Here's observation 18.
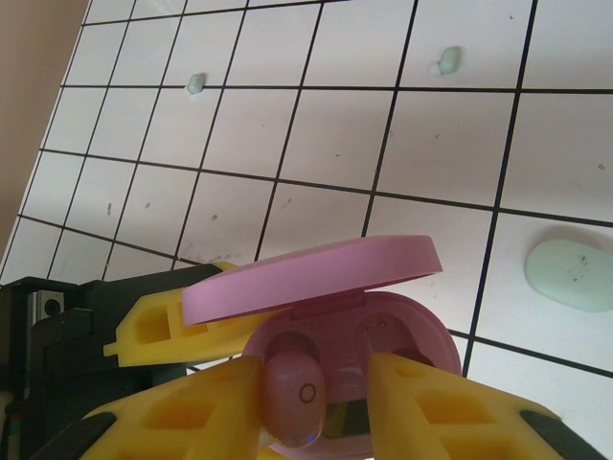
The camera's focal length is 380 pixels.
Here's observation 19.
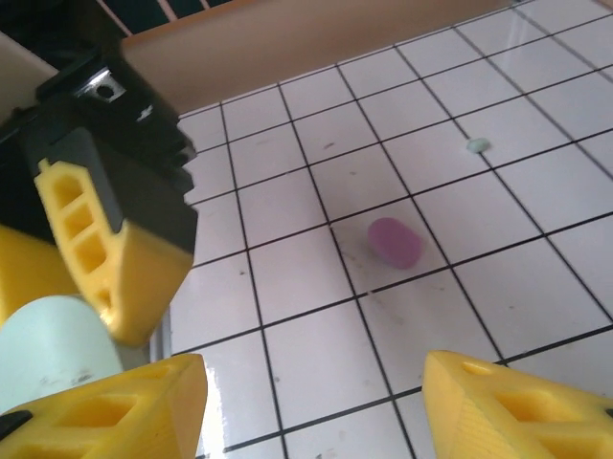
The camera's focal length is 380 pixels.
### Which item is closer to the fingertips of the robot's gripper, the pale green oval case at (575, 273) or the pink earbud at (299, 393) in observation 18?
The pink earbud.

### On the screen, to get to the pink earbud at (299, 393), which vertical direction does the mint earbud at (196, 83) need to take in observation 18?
Down.

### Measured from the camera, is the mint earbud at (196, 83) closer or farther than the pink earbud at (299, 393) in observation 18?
Farther.

